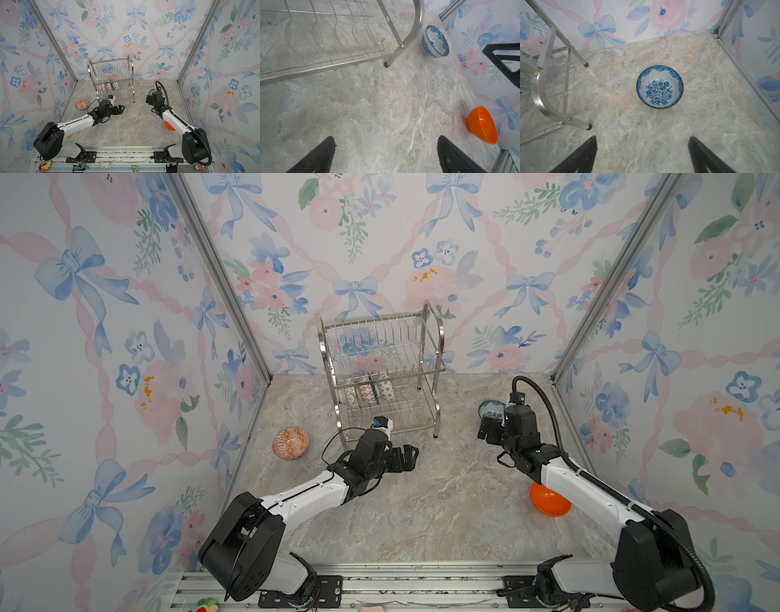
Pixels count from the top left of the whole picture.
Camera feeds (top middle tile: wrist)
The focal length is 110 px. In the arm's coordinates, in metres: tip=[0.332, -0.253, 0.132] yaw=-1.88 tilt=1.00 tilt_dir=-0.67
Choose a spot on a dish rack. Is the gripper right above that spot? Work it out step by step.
Dish rack: at (417, 16)
Where the gripper would land: (352, 139)
Gap right in the image ~ 0.054 m
Gap up in the image ~ 0.176 m
Image right, in the arm's axes = (cos(yaw), sin(yaw)) = (cos(-1.88), sin(-1.88)) = (-0.304, -0.953)
Image up, in the arm's axes = (-sin(yaw), cos(yaw)) = (0.953, -0.304)
Move = gap right * image right + gap up * image up = 0.054 * (-0.304, -0.953) + 0.176 * (0.953, -0.304) = (0.151, -0.105) m
Goal = tip + move = (0.332, -0.253) + (0.151, -0.105) = (0.483, -0.358) m
Length of the move = sqrt(0.151**2 + (-0.105)**2) = 0.184 m
Lined up (within 0.02 m)? 0.184 >= 0.02, so no
